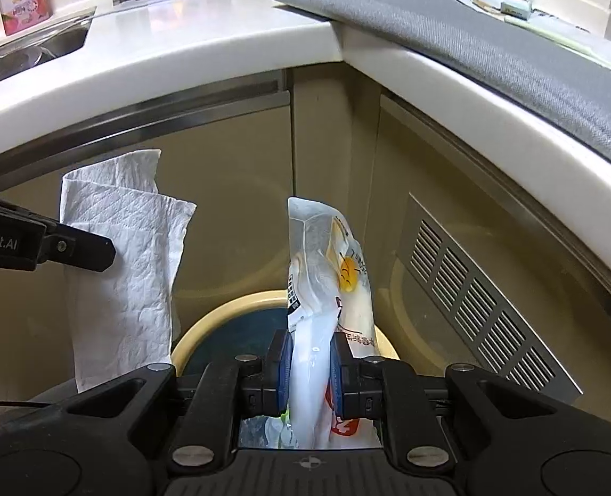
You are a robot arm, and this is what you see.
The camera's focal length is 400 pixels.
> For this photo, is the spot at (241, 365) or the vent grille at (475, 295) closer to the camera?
The spot at (241, 365).
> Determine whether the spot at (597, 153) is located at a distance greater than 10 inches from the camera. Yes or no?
No.
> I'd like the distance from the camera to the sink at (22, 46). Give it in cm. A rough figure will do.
Around 46 centimetres.
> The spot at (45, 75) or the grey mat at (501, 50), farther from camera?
The spot at (45, 75).
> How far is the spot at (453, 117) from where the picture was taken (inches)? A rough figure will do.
Around 9 inches.
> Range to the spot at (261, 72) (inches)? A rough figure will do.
Around 13 inches.
